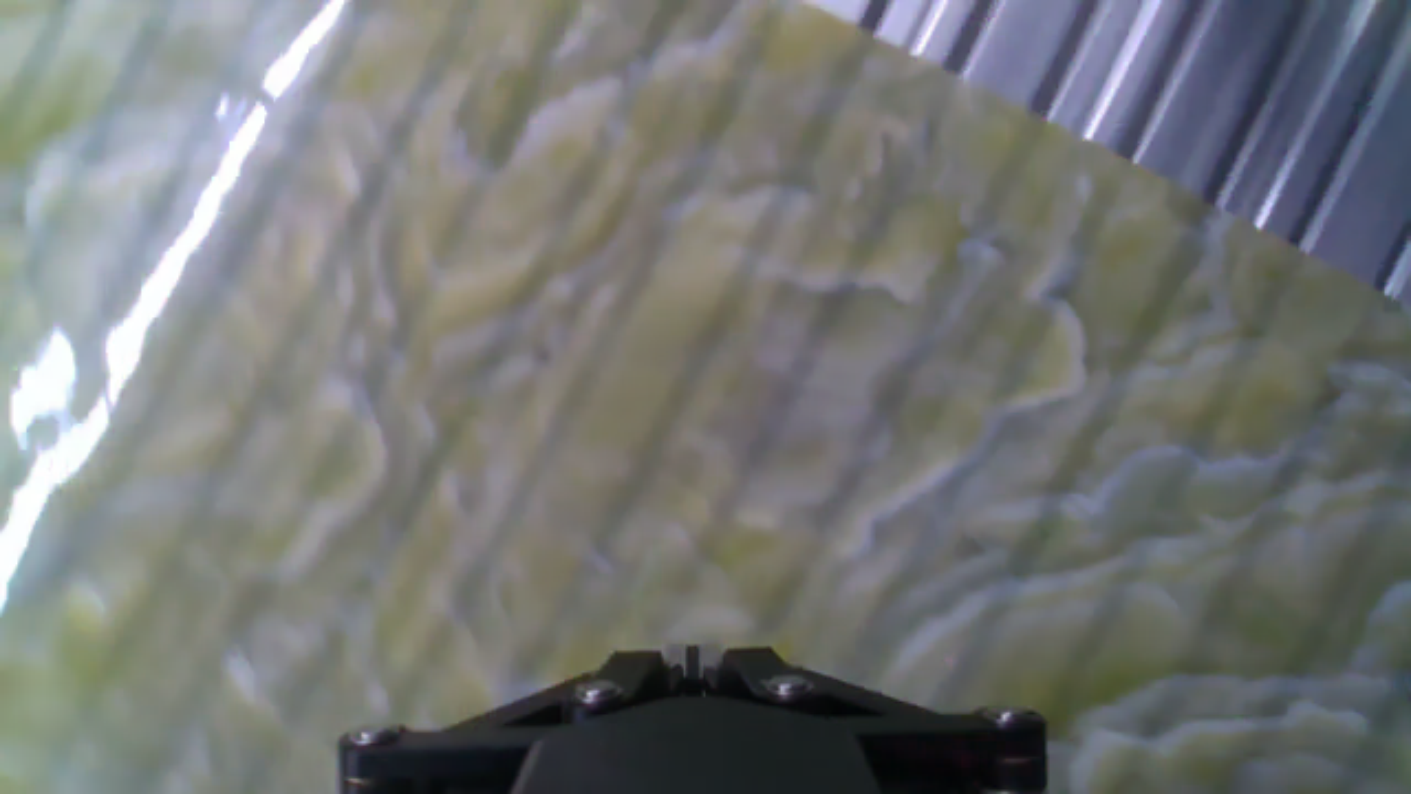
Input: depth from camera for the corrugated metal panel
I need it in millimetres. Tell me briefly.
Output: The z-distance from the camera to the corrugated metal panel is 425mm.
